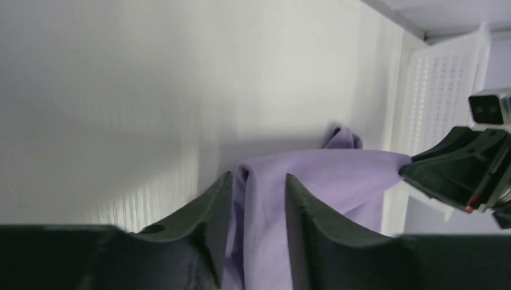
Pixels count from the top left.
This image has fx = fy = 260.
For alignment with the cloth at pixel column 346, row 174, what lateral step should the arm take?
8.7 cm right

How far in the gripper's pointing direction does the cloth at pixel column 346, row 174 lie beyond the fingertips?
6.1 cm

